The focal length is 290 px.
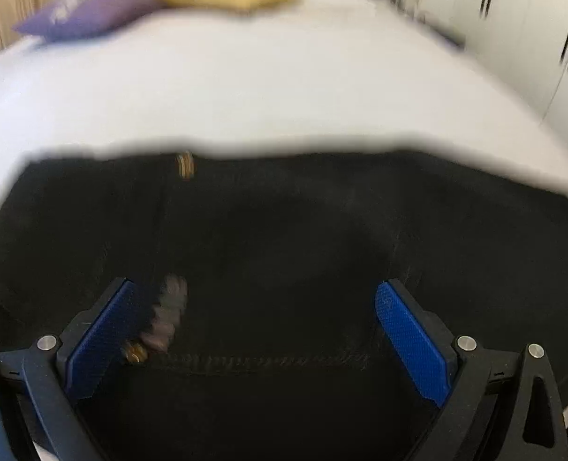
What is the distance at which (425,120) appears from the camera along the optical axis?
0.405 metres

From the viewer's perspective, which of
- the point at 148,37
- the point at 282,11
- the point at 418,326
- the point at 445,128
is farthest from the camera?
the point at 282,11

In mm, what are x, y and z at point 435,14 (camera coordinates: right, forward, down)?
(1448, 1799, -1874)

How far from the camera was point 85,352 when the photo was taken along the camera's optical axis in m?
0.064

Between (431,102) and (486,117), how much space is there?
0.152m

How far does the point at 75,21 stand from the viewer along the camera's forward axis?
0.494 m

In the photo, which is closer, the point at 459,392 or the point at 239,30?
the point at 459,392

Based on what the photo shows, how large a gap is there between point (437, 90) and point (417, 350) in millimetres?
613

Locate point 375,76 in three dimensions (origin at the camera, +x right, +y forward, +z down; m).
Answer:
(0.190, 0.496, -0.300)

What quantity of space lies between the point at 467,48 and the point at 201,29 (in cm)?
227.1

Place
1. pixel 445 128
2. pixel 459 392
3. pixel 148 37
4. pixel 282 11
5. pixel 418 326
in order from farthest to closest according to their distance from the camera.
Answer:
pixel 282 11 > pixel 148 37 > pixel 445 128 > pixel 418 326 > pixel 459 392

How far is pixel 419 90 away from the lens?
1.592 ft

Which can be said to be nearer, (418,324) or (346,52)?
(418,324)

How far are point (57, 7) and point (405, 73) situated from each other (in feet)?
3.366

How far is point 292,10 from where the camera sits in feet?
2.911

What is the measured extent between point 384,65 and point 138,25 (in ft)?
2.454

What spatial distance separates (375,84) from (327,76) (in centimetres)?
9.3

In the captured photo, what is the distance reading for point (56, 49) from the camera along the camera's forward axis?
554mm

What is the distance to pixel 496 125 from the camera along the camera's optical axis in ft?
1.482

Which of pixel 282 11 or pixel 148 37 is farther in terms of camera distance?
pixel 282 11

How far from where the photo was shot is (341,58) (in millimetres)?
541

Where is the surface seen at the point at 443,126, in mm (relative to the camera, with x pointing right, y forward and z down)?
(267, 402, -162)

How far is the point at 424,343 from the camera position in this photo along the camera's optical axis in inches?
3.12
